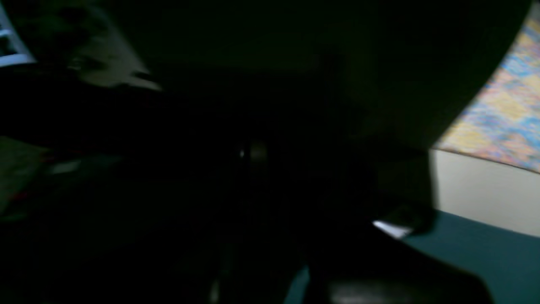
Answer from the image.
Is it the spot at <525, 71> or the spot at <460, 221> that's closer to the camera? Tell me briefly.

Going with the spot at <460, 221>.

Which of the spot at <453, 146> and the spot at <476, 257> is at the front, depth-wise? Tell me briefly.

The spot at <476, 257> is the nearer one.

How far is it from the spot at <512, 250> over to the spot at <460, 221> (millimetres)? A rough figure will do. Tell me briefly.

Roughly 93 mm in a straight line.

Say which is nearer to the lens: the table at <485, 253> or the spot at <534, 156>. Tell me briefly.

The table at <485, 253> is in front.

